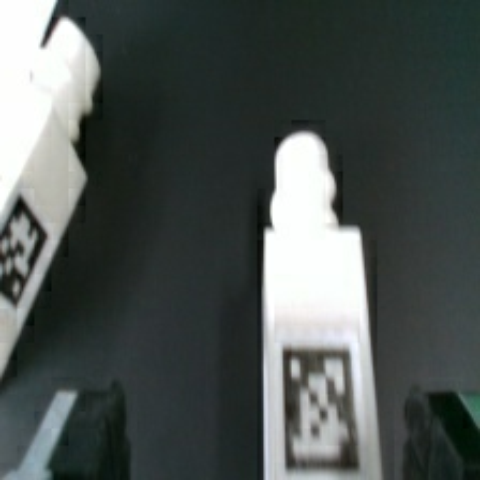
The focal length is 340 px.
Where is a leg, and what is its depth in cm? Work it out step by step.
Location: (316, 301)
Opposite edges: (263, 306), (366, 304)
Size in the image = √((366 − 263)² + (306 − 304)²) = 103 px
Physical size ≈ 3.1 cm
Distance = focal length × physical size / size in the image = 340 × 3.1 / 103 = 10.2 cm
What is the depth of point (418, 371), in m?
0.126
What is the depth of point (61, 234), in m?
0.142
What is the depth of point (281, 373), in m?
0.097
